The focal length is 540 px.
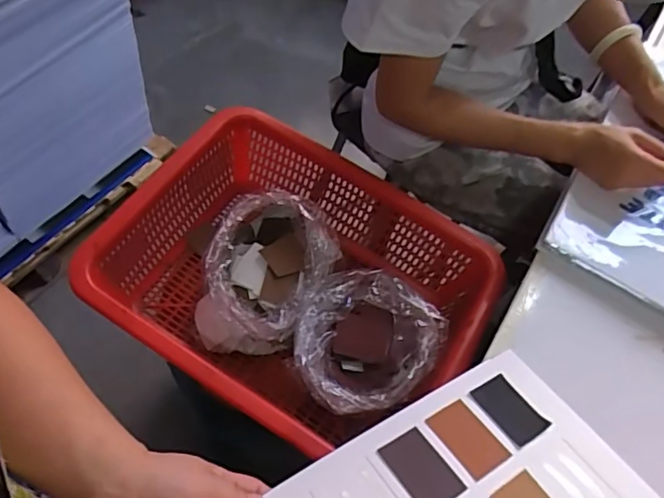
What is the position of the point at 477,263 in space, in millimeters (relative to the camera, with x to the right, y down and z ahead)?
(197, 20, 747)

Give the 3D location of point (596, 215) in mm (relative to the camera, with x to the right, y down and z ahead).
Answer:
(320, -40, 672)

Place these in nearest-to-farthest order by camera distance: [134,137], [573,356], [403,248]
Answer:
[573,356] < [403,248] < [134,137]

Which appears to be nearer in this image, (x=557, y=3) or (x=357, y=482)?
(x=357, y=482)

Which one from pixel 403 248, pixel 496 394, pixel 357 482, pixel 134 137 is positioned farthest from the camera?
pixel 134 137

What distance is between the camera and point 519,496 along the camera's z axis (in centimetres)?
47.4

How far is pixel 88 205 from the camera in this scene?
1.343m

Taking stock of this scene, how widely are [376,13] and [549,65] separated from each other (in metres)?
0.356

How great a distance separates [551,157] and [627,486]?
38.5 centimetres

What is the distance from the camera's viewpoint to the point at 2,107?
101.5cm

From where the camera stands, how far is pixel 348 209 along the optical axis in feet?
2.645

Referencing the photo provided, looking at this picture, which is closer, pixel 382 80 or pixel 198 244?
pixel 382 80

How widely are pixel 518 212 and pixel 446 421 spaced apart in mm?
382

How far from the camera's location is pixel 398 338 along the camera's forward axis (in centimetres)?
72.2

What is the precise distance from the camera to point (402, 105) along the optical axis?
0.701 m

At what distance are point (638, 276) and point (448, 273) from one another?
9.23 inches

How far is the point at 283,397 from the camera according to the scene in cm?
72.4

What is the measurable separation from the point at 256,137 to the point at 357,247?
227 millimetres

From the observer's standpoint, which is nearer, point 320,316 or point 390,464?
point 390,464

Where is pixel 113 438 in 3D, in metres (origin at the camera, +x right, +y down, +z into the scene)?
(-0.170, 0.147, 0.412)

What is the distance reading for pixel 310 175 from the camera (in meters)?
0.808

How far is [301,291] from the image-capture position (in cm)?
69.5

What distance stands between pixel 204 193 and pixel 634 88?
2.031 ft
